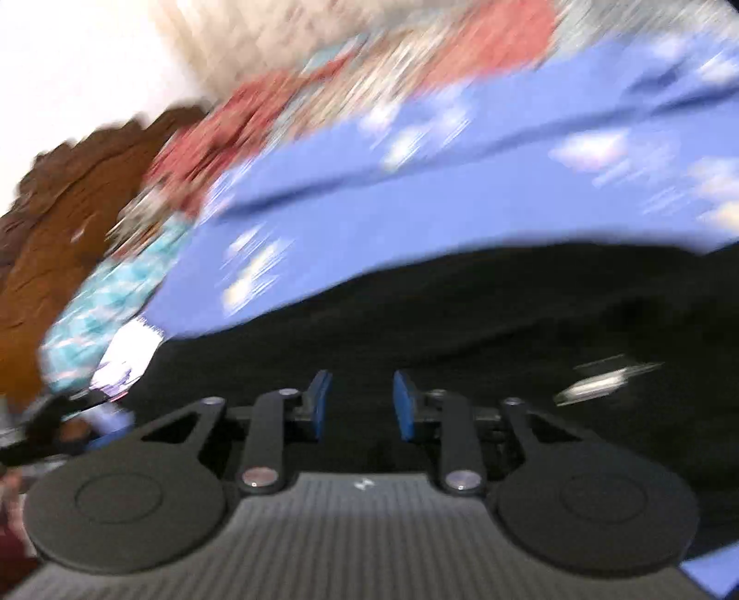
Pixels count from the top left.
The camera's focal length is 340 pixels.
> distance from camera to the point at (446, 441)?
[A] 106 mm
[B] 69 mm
B
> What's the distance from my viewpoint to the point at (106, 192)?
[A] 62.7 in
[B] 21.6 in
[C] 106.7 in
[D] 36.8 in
D
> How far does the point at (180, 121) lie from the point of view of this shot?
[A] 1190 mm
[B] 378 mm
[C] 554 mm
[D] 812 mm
A
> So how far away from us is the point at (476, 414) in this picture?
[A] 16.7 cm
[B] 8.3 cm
B
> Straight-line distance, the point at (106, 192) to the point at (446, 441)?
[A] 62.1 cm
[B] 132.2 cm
B
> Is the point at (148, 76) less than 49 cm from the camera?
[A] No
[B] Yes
A
